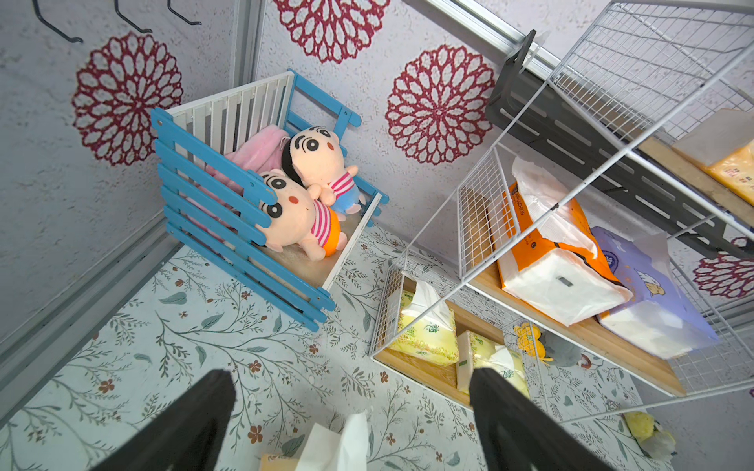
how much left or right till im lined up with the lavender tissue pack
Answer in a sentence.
In the left-right direction, the lavender tissue pack is displaced from the claw by 34.0 cm to the right.
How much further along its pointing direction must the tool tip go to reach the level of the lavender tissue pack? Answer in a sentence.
Ignoring sideways offset, the lavender tissue pack is ahead of the fingertips along the tool axis by 16.2 cm.
